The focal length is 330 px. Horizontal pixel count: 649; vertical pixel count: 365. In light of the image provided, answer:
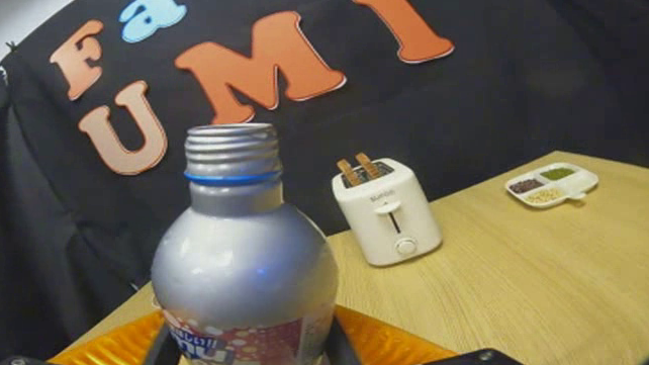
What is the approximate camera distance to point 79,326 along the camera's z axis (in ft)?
2.703

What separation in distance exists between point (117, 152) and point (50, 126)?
1.154 feet

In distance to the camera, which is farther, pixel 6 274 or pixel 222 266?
pixel 6 274

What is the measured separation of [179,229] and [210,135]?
0.037 meters

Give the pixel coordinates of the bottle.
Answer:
(245,281)

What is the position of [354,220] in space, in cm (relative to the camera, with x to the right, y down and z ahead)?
(4.5, 6.3, 48.2)

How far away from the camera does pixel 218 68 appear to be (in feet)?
2.500

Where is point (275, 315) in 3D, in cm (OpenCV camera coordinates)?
(-1.3, 4.6, 9.2)

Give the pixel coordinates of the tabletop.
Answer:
[526, 291]

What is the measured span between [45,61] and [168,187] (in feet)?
2.449

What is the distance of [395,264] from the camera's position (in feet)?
1.648

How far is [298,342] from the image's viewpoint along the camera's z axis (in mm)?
102

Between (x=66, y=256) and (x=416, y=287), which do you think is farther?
(x=66, y=256)

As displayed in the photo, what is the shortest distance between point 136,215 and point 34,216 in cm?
43.3

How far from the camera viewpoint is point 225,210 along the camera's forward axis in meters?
0.097

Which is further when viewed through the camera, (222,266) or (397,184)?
(397,184)

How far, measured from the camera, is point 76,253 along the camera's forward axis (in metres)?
0.888

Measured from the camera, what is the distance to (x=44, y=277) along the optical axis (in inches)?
32.12

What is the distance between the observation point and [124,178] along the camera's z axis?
873mm
